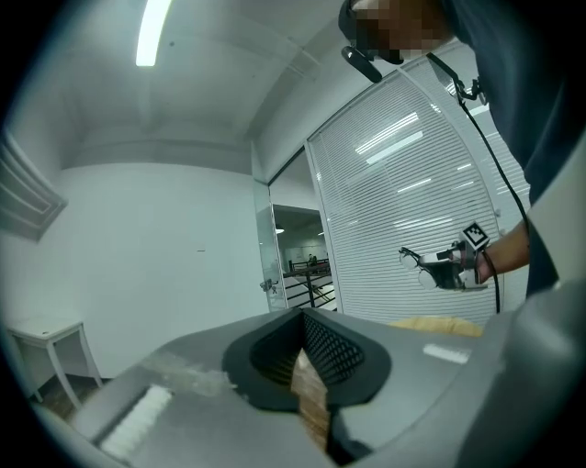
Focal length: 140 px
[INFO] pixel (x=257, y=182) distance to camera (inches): 47
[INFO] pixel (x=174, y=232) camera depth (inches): 49
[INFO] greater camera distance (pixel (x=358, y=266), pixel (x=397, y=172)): pixel (x=358, y=266)
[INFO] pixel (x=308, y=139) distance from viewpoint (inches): 51
